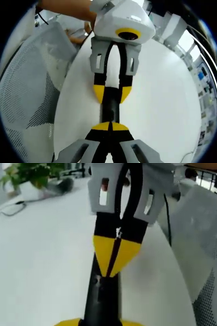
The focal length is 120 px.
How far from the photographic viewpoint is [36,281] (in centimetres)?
14.9

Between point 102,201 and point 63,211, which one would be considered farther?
point 102,201

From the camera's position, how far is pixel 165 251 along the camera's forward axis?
0.212 m

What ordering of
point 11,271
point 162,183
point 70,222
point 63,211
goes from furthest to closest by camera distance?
point 63,211, point 70,222, point 11,271, point 162,183

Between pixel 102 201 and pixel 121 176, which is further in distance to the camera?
pixel 102 201

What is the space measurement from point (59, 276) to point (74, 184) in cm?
93.6

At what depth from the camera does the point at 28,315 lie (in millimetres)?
105

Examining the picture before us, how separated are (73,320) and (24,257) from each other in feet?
0.574

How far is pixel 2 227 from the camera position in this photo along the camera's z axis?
1.014 ft

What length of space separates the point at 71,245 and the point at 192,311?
0.235m

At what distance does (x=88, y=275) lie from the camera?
164mm

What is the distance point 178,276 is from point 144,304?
0.082 m

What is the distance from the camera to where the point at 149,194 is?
0.109 metres

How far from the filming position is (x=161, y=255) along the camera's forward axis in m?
0.203

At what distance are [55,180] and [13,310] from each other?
63.9 centimetres

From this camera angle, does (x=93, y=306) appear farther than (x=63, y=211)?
No

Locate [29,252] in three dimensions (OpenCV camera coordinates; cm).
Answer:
(-15.9, 1.1, 20.1)

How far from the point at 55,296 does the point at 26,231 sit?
0.764ft

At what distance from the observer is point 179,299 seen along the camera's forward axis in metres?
0.133

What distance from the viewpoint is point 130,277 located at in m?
0.163

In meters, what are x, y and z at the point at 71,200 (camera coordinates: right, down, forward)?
(-0.155, -0.197, 0.469)

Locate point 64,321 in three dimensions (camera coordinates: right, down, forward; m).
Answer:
(-0.037, 0.065, 0.080)

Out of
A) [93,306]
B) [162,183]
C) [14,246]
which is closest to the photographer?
[162,183]
